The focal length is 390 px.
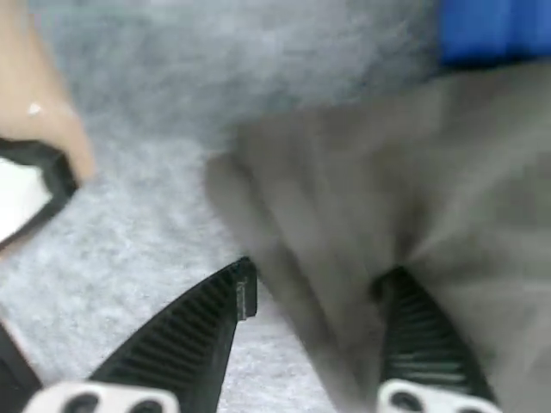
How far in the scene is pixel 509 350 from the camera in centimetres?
12.4

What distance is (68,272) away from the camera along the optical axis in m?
0.125

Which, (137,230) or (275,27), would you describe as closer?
(275,27)

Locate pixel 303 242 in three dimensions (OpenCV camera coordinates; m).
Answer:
(0.006, 0.010, 0.109)

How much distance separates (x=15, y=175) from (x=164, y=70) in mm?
49

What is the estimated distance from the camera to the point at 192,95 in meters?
0.089

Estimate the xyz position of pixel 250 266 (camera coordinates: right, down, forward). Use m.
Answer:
(-0.010, 0.018, 0.119)

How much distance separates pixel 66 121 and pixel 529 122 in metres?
0.108

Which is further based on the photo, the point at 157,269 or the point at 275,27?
the point at 157,269

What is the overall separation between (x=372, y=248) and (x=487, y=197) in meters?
0.032

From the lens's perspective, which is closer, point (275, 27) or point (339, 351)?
point (275, 27)

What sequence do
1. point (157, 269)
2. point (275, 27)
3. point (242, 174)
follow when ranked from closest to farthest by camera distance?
point (275, 27) < point (242, 174) < point (157, 269)

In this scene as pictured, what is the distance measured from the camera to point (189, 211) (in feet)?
0.355

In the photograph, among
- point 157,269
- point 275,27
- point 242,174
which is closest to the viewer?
point 275,27

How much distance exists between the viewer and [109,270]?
0.405 ft

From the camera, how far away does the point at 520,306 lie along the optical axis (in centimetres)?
11.4

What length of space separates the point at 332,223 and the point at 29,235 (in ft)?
0.296

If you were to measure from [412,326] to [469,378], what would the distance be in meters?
0.017

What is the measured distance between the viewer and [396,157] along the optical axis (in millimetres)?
95

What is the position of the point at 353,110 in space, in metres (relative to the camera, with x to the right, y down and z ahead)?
(0.016, -0.022, 0.088)

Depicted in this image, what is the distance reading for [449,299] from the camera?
11.4cm

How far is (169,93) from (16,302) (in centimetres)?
10.0

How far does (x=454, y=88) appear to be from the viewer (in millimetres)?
83
